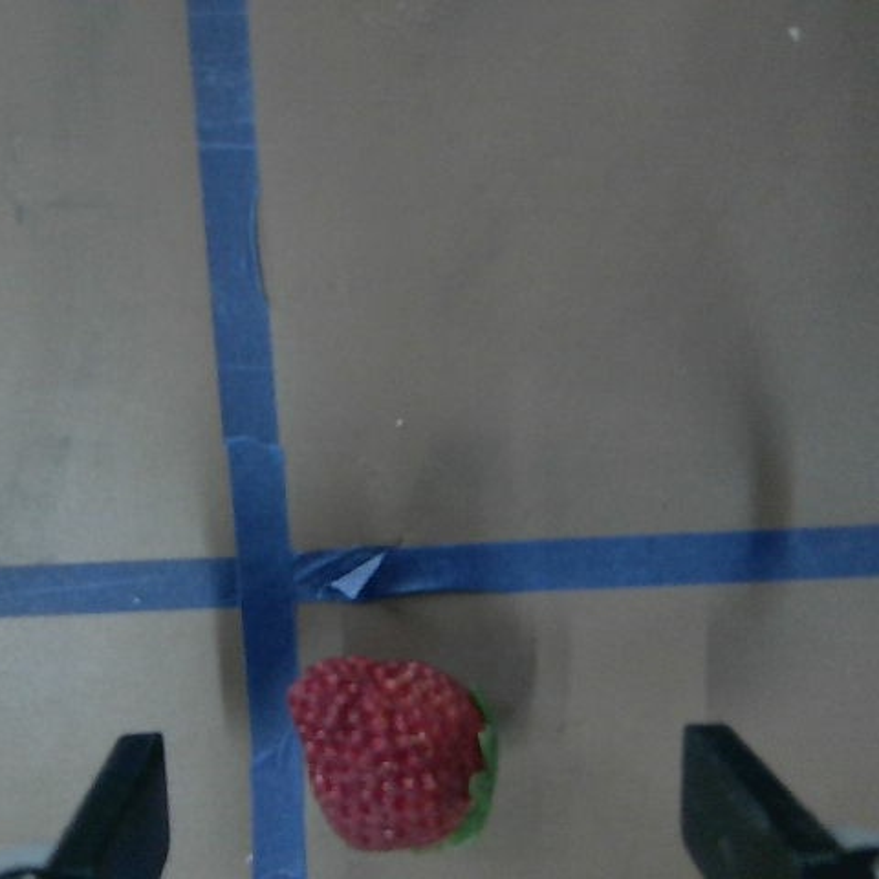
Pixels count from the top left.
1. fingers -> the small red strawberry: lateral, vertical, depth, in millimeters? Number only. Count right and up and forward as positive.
[-5, 12, -21]
